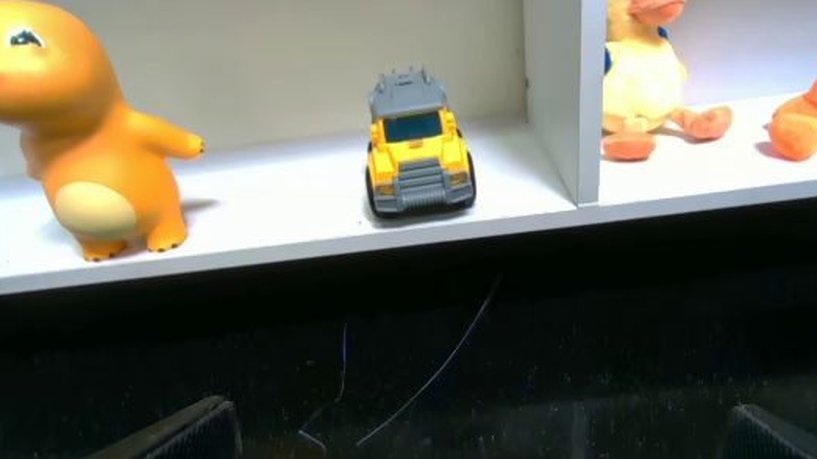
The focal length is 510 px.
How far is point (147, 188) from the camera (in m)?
0.290
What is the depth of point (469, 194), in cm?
27.9
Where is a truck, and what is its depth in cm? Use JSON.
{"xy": [416, 161], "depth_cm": 27.9}
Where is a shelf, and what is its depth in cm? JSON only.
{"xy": [274, 209], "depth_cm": 33.5}
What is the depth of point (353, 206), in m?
0.324
